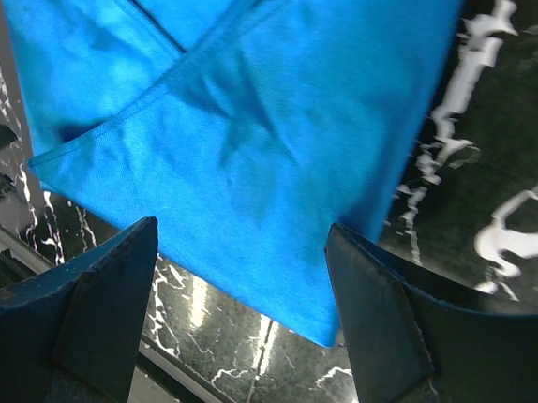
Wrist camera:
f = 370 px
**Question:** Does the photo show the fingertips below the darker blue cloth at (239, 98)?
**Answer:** yes

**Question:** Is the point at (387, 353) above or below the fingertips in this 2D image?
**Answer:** below

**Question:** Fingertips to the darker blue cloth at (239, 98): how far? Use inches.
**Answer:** 2.2 inches

